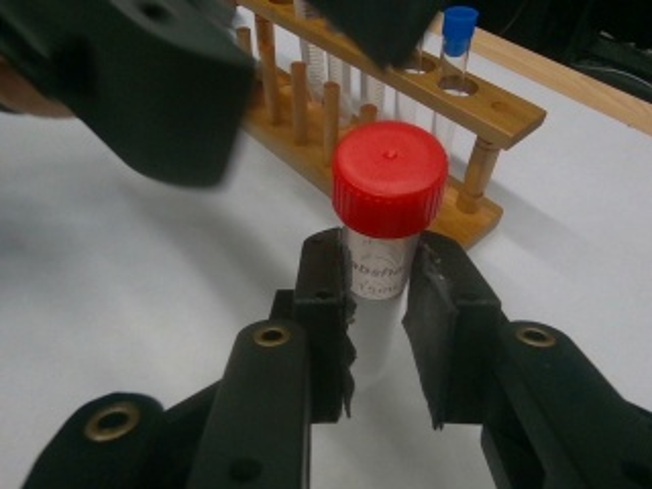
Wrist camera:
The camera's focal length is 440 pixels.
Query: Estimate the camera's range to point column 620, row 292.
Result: 10.1 in
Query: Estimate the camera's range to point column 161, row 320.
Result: 9.3 in
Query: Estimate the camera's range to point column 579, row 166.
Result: 13.1 in
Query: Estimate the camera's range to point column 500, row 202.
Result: 11.9 in
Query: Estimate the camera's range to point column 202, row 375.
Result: 8.5 in
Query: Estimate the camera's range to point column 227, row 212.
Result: 11.3 in
